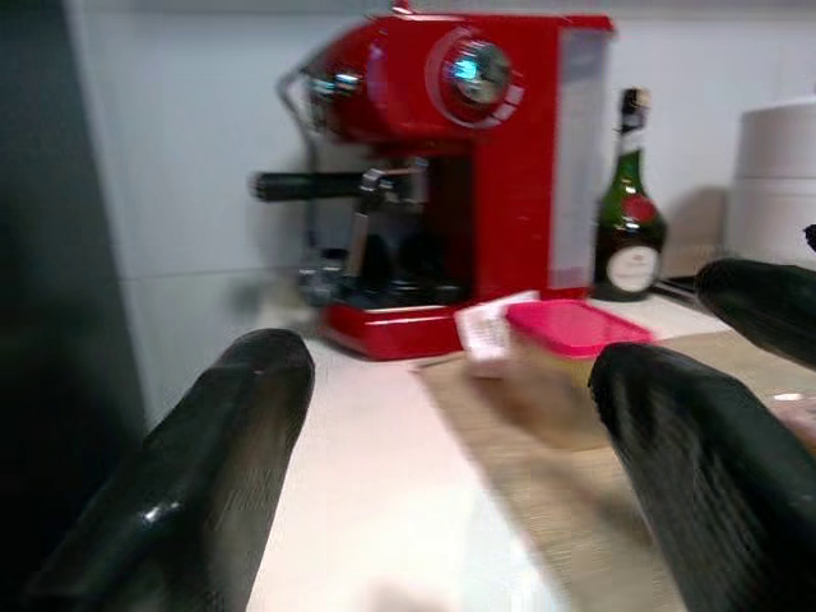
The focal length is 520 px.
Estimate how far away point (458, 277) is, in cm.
48.7
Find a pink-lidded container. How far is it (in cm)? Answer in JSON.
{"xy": [559, 337], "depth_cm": 29.4}
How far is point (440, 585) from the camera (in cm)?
20.4
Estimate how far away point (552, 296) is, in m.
0.467
